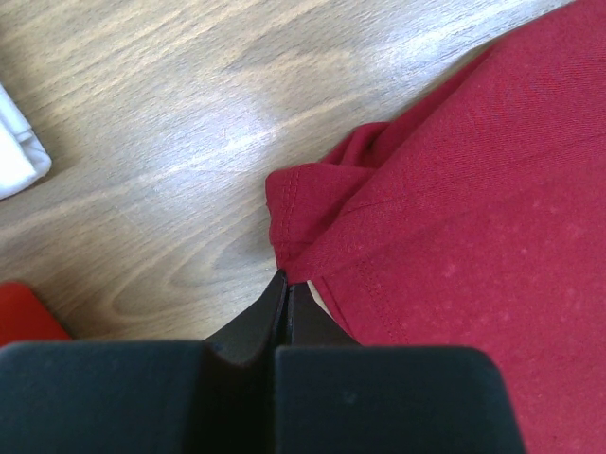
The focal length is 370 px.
Q: What's the distance to the spot at (x=104, y=243) from the camera position?
A: 17cm.
Q: When you look at this picture and think about how far things are from the camera, which would you say is nearer, the spot at (x=121, y=274) or the spot at (x=389, y=25)?
A: The spot at (x=389, y=25).
Q: How much distance separates the camera from the spot at (x=550, y=187)?
A: 17cm.
Q: Please verify whether the lens is less than 7cm from the spot at (x=26, y=76).
A: No.
Q: From where this photo was taken, how far away is the spot at (x=547, y=289)?
A: 19cm.
Q: Can you tell how far the spot at (x=467, y=334) is from the camera?
A: 19cm.
